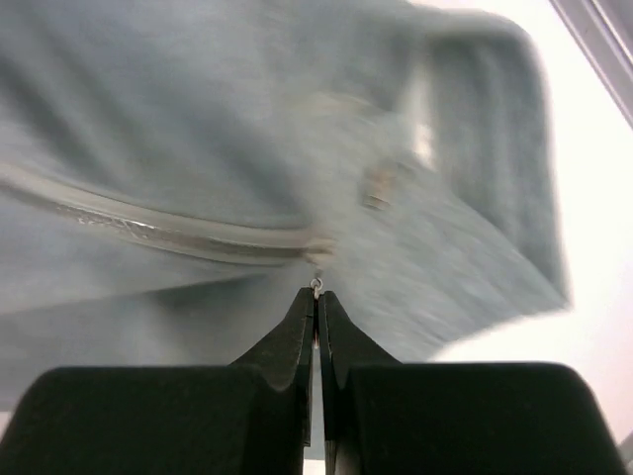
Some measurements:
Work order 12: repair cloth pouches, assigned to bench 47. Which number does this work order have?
The work order number is 12.
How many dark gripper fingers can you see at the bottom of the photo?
Two fingers
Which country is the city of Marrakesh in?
Morocco
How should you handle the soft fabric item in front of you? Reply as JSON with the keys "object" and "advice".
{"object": "grey-blue fabric item", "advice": "Pull gently and steadily so the cloth does not snag or tear."}
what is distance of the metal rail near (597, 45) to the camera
Around 30.1 cm.
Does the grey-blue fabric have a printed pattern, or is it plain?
It looks plain, with no printed pattern on it.
